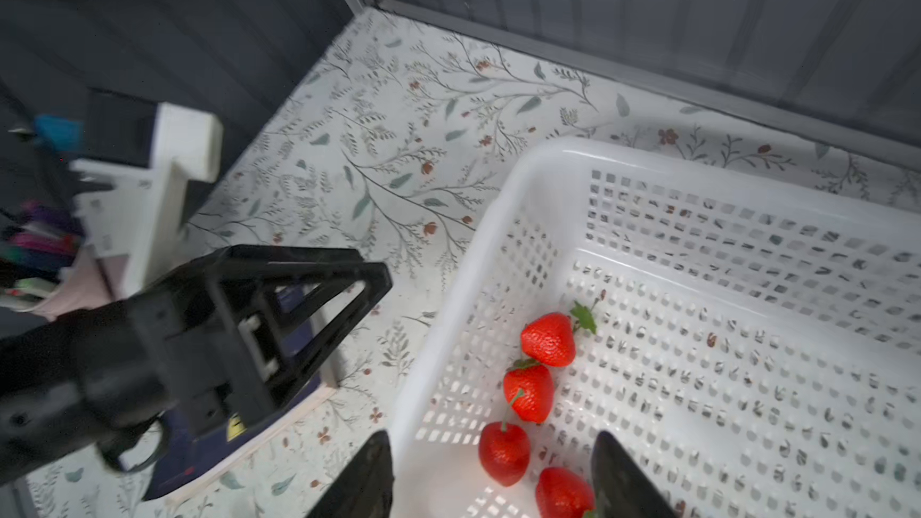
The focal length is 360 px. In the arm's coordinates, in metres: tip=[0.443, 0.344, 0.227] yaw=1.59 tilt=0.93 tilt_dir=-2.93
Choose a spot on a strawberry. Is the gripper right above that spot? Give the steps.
Strawberry: at (527, 378)
Going straight down, the gripper lands at: (565, 438)
Offset right in the image ≈ -0.022 m
Offset up in the image ≈ 0.037 m
Image right, in the arm's axes = (cos(yaw), sin(yaw)) = (cos(1.59), sin(1.59)) = (-0.019, 1.000)
Image up, in the arm's axes = (-sin(yaw), cos(yaw)) = (-1.000, -0.019)
Move = offset right × image right + offset up × image up = -0.022 × (-0.019, 1.000) + 0.037 × (-1.000, -0.019) = (-0.037, -0.023) m
New position = tip + move = (0.443, 0.344) + (-0.037, -0.023) = (0.406, 0.321) m
Distance to move = √((-0.037)² + (-0.023)²) = 0.044 m
Lined up (within 0.02 m)? 0.044 ≥ 0.02, so no
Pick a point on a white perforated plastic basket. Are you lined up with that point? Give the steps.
White perforated plastic basket: at (797, 365)
Going straight down, the gripper lands at: (565, 438)
Offset right in the image ≈ 0.169 m
Offset up in the image ≈ 0.046 m
Image right, in the arm's axes = (cos(yaw), sin(yaw)) = (cos(1.59), sin(1.59)) = (-0.019, 1.000)
Image up, in the arm's axes = (-sin(yaw), cos(yaw)) = (-1.000, -0.019)
Move = offset right × image right + offset up × image up = 0.169 × (-0.019, 1.000) + 0.046 × (-1.000, -0.019) = (-0.049, 0.168) m
New position = tip + move = (0.443, 0.344) + (-0.049, 0.168) = (0.394, 0.512) m
Distance to move = √((-0.049)² + 0.168²) = 0.175 m
Lined up (within 0.02 m)? 0.175 ≥ 0.02, so no
